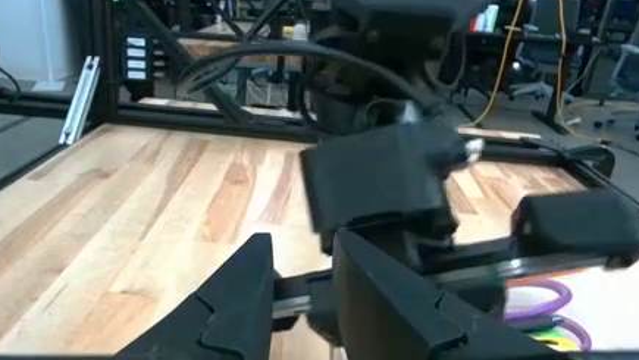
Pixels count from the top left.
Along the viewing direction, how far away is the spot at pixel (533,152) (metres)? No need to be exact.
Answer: 0.77 m
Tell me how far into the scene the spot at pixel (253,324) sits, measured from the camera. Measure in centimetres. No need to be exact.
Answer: 7 cm
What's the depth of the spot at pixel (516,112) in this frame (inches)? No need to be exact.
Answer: 159 in
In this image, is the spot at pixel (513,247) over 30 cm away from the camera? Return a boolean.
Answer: false
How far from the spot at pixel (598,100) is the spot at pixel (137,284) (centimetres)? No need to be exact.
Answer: 436 cm
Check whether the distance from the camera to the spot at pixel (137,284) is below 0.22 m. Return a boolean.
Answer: false
